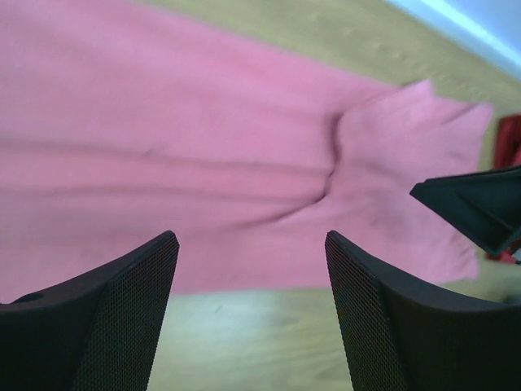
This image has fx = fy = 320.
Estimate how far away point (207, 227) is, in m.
0.283
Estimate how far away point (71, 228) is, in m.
0.235
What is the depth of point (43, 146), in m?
0.226
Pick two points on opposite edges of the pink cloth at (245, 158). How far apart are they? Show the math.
Actual size ≈ 23.2 cm
Opposite edges: (245, 40), (245, 287)
Apparent size = 287 − 40 = 247 px
